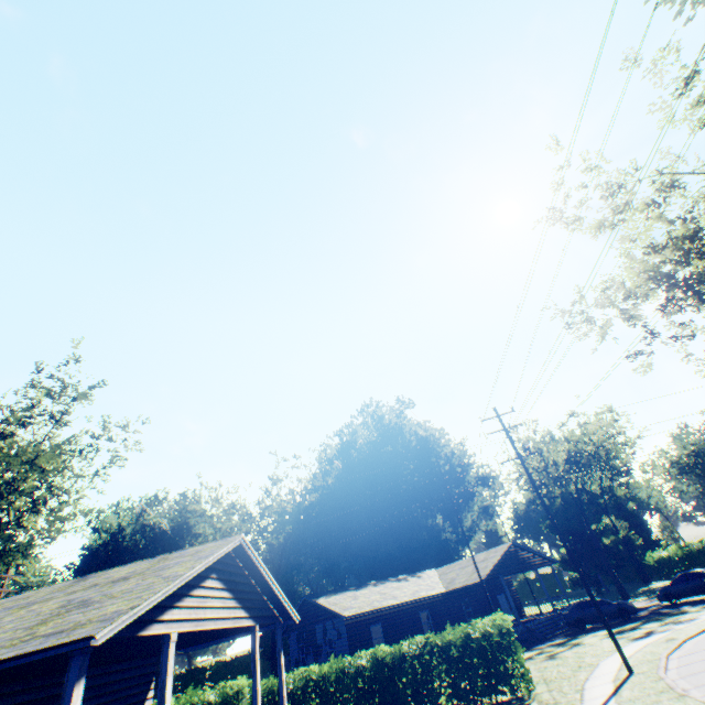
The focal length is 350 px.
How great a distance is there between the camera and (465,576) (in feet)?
99.1

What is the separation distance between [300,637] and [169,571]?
1156 inches

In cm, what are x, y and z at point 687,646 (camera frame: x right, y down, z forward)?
(1479, 1295, 1555)

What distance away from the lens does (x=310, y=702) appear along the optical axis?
15.0m

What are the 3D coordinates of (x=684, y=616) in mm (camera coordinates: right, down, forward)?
(20272, 16103, 21516)

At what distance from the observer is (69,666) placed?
5480 millimetres

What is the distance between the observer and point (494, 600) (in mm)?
33438

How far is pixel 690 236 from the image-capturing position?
1522 centimetres

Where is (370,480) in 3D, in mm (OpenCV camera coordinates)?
(2465, 17407, 47812)

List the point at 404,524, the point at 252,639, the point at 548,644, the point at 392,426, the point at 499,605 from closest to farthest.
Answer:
the point at 252,639, the point at 548,644, the point at 499,605, the point at 404,524, the point at 392,426

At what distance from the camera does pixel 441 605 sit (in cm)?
3039

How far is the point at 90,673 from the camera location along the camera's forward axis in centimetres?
1092

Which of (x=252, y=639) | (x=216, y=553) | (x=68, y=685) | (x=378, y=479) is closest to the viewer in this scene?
(x=68, y=685)

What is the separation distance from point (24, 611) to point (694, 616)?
31.1 m

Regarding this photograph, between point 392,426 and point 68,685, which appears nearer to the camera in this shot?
point 68,685

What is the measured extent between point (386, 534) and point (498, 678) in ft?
102

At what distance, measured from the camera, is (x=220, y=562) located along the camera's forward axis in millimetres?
10469

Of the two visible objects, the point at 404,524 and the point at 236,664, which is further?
the point at 236,664

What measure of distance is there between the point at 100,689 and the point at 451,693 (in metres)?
12.9

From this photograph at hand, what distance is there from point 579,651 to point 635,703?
1070 cm

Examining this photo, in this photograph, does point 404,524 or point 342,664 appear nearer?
point 342,664

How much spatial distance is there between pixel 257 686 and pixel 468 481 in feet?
190

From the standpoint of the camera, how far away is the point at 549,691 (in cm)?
1415
